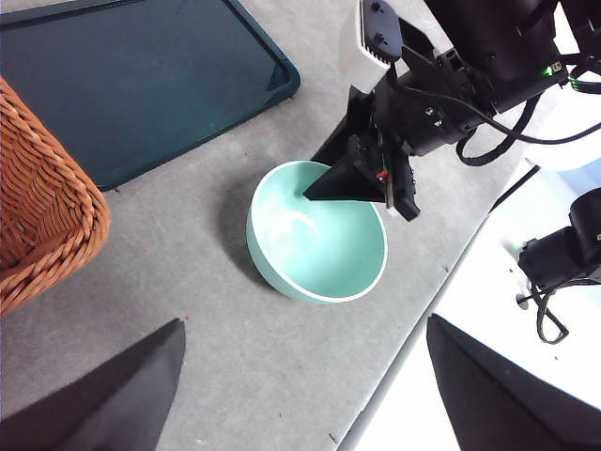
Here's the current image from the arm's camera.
In a 1x2 grid whose cells are indexed by decreasing x, which cell contains the basket seen at (54, 216), column 0 or column 1?
1. column 1
2. column 0
1
If the camera turned toward the dark tray seen at (134, 82) and badly overshot, from which edge of the view would the dark tray seen at (134, 82) leave, left or right?
1. right
2. left
1
